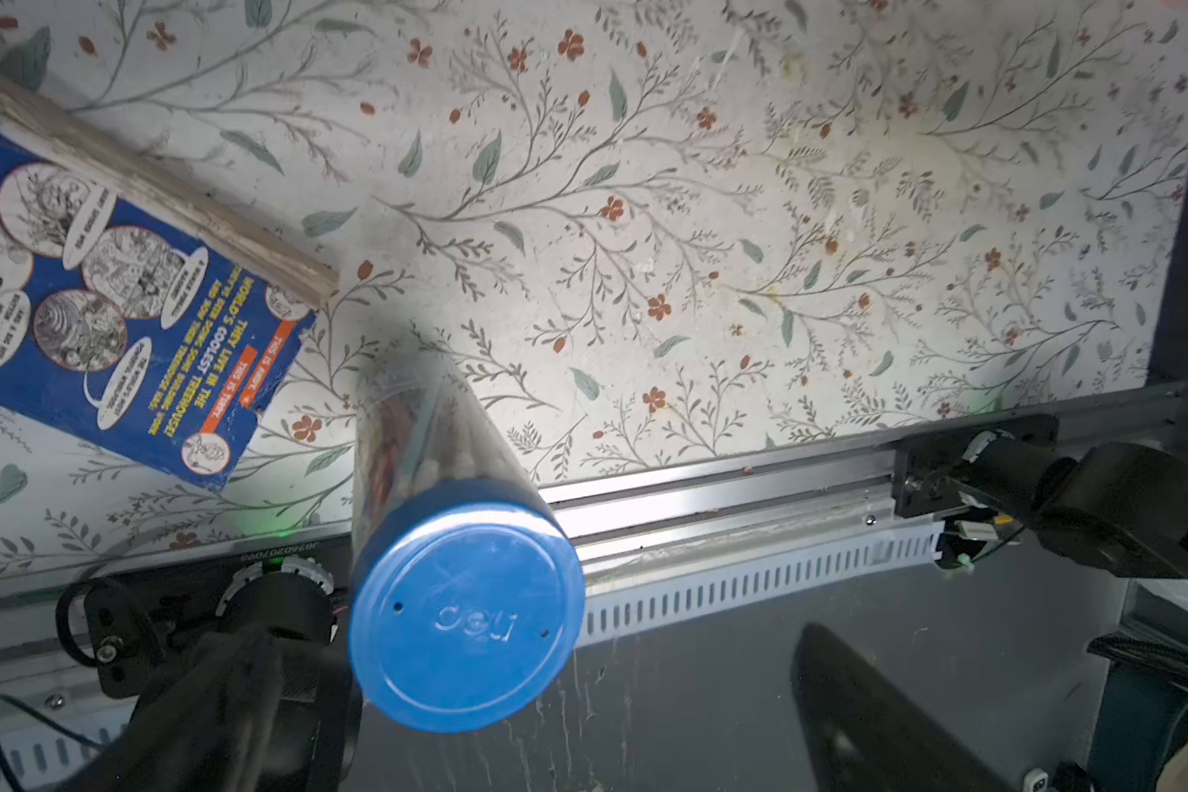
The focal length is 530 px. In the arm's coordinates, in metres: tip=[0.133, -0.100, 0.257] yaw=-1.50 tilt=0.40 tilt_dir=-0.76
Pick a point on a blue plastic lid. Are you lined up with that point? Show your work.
Blue plastic lid: pixel (466, 616)
Where the gripper would land: (481, 528)
Gap right in the image: about -0.004 m
Gap up in the image: about -0.023 m
Image right, in the arm's axes = (cos(yaw), sin(yaw)) = (cos(-1.50), sin(-1.50)) = (0.071, -0.997)
Image up, in the arm's axes = (-sin(yaw), cos(yaw)) = (0.997, 0.071)
Move = gap right * image right + gap up * image up = -0.004 * (0.071, -0.997) + (-0.023) * (0.997, 0.071) = (-0.023, 0.002) m
Goal = tip + move = (0.133, -0.100) + (-0.023, 0.002) = (0.110, -0.098) m
Distance to move = sqrt((-0.023)^2 + 0.002^2) = 0.023 m
Lined up (within 0.02 m)? 0.023 >= 0.02, so no
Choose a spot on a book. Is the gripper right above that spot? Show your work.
Book: pixel (45, 273)
Where the gripper would land: (481, 528)
Gap right in the image: about -0.165 m
Gap up in the image: about 0.055 m
Image right, in the arm's axes = (cos(yaw), sin(yaw)) = (cos(-1.50), sin(-1.50)) = (0.071, -0.997)
Image up, in the arm's axes = (-sin(yaw), cos(yaw)) = (0.997, 0.071)
Move = gap right * image right + gap up * image up = -0.165 * (0.071, -0.997) + 0.055 * (0.997, 0.071) = (0.043, 0.168) m
Goal = tip + move = (0.133, -0.100) + (0.043, 0.168) = (0.176, 0.068) m
Distance to move = sqrt(0.043^2 + 0.168^2) = 0.173 m
Lined up (within 0.02 m)? 0.173 >= 0.02, so no
